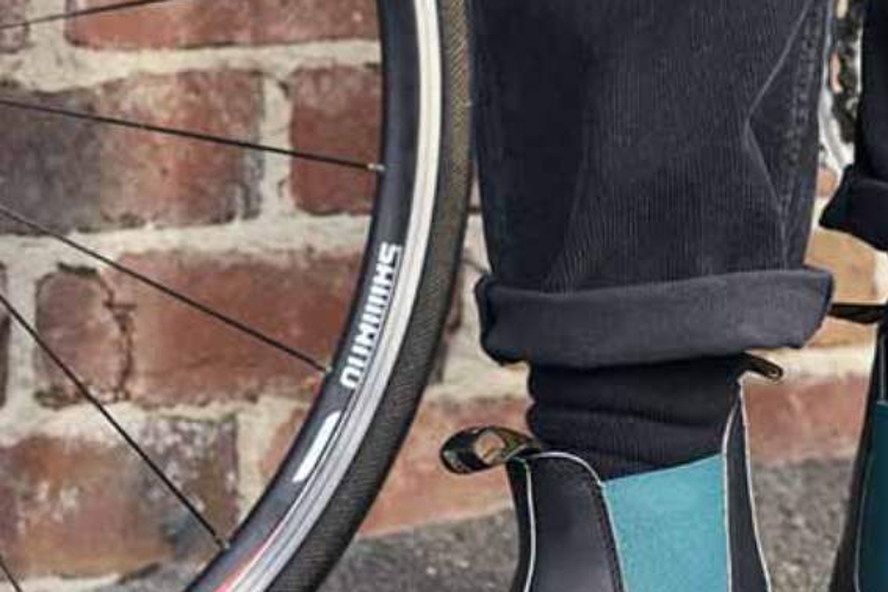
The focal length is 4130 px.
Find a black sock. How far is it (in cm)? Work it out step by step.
Pixel: (635, 411)
Edge pixels: (530, 418), (733, 404)
Apparent size = sqrt((733 - 530)**2 + (418 - 404)**2) = 203 px
Real size ~ 8.8 cm
Distance from the camera = focal length * real size / apparent size = 4130 * 8.8 / 203 = 179.0 cm
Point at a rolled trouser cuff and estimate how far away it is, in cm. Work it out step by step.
Pixel: (655, 317)
Edge pixels: (483, 328), (830, 296)
Apparent size = sqrt((830 - 483)**2 + (328 - 296)**2) = 348 px
Real size ~ 14.9 cm
Distance from the camera = focal length * real size / apparent size = 4130 * 14.9 / 348 = 176.8 cm
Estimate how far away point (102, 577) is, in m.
2.239
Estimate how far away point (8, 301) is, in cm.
220.1
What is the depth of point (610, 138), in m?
1.730
